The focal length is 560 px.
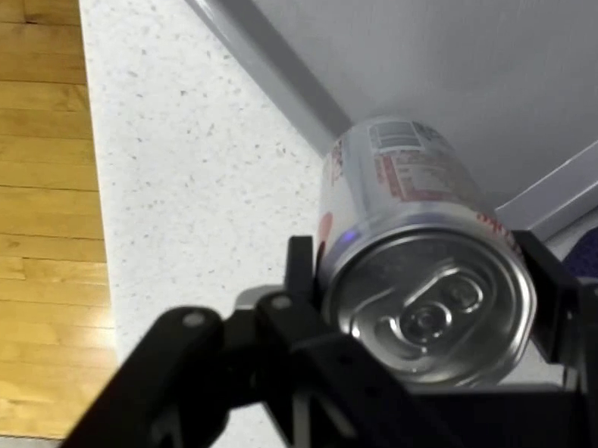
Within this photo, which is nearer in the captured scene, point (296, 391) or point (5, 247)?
point (296, 391)

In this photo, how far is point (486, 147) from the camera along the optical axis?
0.871 ft

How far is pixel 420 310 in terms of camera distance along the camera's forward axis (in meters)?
0.15

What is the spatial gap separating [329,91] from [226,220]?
0.09 m

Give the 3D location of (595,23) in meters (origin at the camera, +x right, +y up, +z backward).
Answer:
(0.130, 0.088, -0.241)

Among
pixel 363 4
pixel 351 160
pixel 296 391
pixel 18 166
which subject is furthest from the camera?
pixel 18 166

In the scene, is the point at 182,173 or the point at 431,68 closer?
the point at 431,68

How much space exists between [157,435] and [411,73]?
209 millimetres

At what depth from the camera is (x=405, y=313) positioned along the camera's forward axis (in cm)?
14.6

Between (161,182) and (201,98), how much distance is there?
49mm

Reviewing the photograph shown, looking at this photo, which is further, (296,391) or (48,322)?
(48,322)

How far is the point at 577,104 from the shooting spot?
0.26m

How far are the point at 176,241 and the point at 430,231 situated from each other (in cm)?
18.7

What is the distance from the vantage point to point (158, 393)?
9.6 centimetres

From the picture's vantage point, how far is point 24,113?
1.18 meters

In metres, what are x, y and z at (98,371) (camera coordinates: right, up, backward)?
(-0.508, -0.375, -1.425)

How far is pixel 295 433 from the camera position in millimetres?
110

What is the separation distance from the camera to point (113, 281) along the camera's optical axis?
31.1cm

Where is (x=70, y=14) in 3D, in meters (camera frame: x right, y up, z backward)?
(-0.449, 0.415, -1.094)

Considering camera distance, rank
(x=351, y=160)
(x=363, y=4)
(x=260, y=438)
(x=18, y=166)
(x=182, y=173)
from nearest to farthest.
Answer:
(x=351, y=160) → (x=363, y=4) → (x=182, y=173) → (x=260, y=438) → (x=18, y=166)

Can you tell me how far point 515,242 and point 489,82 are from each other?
134 mm

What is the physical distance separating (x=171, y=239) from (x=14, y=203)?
1.12 metres

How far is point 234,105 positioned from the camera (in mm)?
267
